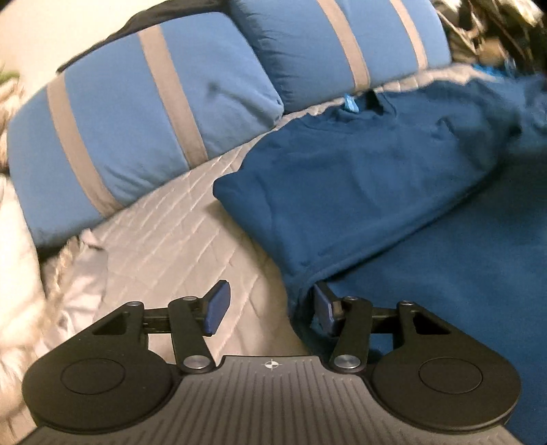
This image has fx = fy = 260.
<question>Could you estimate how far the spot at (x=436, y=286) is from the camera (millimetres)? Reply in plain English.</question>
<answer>The spot at (x=436, y=286) appears at a camera distance of 132 mm.</answer>
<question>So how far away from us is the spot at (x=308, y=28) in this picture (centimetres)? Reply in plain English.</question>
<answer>From where the picture was taken, the spot at (x=308, y=28) is about 38.5 cm away.</answer>
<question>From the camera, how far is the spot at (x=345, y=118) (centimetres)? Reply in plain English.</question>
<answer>The spot at (x=345, y=118) sits 36.7 cm from the camera.</answer>
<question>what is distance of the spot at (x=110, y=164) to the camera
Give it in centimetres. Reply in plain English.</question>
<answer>The range from the camera to the spot at (x=110, y=164) is 35.7 cm.</answer>
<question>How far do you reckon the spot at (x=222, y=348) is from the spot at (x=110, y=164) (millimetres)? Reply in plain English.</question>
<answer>As the crow flies, the spot at (x=222, y=348) to the spot at (x=110, y=164) is 361 mm.</answer>
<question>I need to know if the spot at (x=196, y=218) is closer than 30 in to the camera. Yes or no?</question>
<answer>Yes.</answer>
